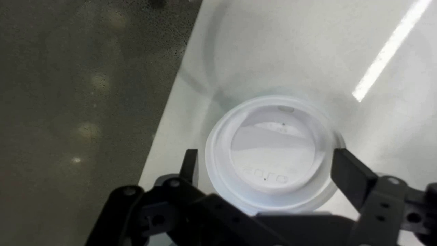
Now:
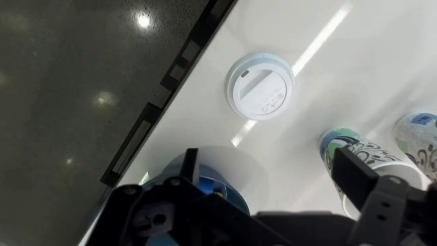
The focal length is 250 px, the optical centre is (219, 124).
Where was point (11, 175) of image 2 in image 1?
[84, 221]
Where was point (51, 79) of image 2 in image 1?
[109, 127]
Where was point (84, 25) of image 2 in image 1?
[132, 72]
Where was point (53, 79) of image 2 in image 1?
[111, 127]
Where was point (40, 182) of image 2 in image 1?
hidden
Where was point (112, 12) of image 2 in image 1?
[155, 55]
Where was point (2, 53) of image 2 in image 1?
[70, 109]
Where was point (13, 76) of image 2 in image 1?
[79, 128]
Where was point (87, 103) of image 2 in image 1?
[142, 147]
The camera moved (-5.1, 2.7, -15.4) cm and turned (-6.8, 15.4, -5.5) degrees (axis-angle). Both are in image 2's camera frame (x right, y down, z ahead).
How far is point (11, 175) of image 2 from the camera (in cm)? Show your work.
Match in image 1: (84, 221)
Lens distortion: small
Corrected for the turn = (84, 221) rotated by (6.8, -15.4, 5.5) degrees = (-22, 186)
Parallax in x = -22 - 11 = -33 px
Pixels from centre = -22 - 219 = -241 px
Depth = (focal length * move right - pixels from centre * move ahead) / parallax = (250 * (-5.1) - (-241) * (-15.4)) / (-33) = (-1275 - 3711.4) / (-33) = -4986.4 / (-33) = 151.1 cm
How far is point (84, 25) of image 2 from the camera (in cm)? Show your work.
Match in image 1: (132, 72)
Lens distortion: small
Corrected for the turn = (132, 72) rotated by (6.8, -15.4, 5.5) degrees = (50, 16)
Parallax in x = 50 - 84 = -34 px
Pixels from centre = 50 - 219 = -169 px
Depth = (focal length * move right - pixels from centre * move ahead) / parallax = (250 * (-5.1) - (-169) * (-15.4)) / (-34) = (-1275 - 2602.6) / (-34) = -3877.6 / (-34) = 114.0 cm
